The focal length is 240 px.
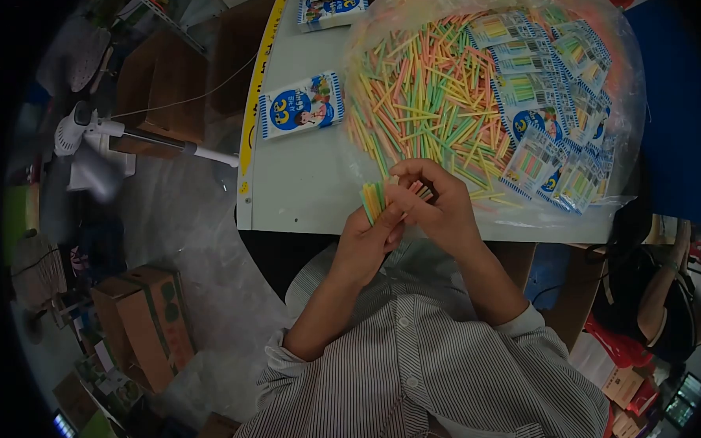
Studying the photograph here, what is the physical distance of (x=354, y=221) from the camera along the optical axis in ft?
0.80

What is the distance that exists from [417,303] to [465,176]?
0.18 meters

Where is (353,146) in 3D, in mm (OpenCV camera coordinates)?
(2, -92, 296)

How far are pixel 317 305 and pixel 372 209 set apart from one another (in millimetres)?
126

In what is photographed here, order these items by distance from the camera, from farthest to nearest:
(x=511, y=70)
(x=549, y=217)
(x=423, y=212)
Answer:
(x=549, y=217) > (x=511, y=70) > (x=423, y=212)

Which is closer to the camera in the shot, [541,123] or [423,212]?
[423,212]

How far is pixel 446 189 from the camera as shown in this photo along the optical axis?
0.20 meters

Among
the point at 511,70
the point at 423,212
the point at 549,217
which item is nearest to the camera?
the point at 423,212

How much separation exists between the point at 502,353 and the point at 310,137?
35.7cm

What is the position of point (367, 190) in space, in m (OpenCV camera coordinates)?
(0.016, -0.027, 0.229)

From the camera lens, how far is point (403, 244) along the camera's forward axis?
0.47m

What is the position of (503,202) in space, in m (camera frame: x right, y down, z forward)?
(0.214, -0.026, 0.291)

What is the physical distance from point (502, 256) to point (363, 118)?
1.275 feet

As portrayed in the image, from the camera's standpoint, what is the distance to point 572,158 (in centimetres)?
24.8

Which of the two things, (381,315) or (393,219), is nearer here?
(393,219)

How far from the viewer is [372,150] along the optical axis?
0.964 ft

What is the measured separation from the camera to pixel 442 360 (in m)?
0.21

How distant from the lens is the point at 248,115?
300 millimetres

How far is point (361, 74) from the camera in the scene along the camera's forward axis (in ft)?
0.90

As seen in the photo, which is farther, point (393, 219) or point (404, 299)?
point (404, 299)

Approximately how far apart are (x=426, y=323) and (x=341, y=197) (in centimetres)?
18.9

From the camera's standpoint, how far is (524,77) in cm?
23.0

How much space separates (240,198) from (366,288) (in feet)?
0.81
